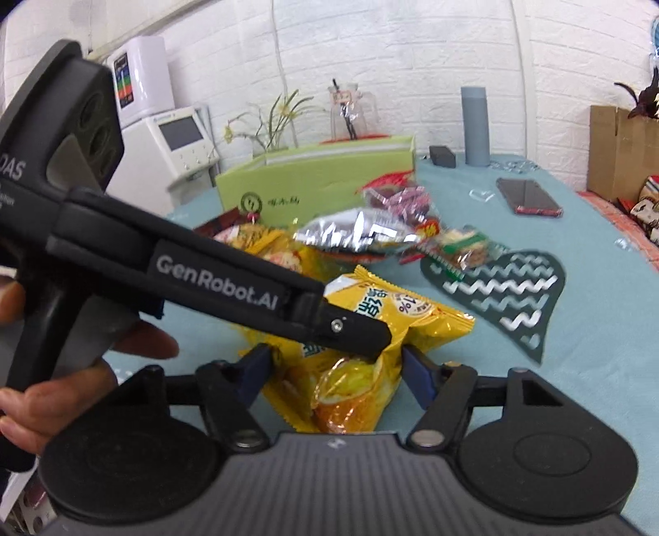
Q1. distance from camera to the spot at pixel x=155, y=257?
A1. 6.9 centimetres

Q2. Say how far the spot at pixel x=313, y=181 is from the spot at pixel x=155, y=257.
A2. 33.8 centimetres

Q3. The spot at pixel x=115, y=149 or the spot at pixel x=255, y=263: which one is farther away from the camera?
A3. the spot at pixel x=115, y=149

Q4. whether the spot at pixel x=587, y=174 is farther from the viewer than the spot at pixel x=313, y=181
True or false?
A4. true

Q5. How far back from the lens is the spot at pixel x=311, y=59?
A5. 71.6 centimetres

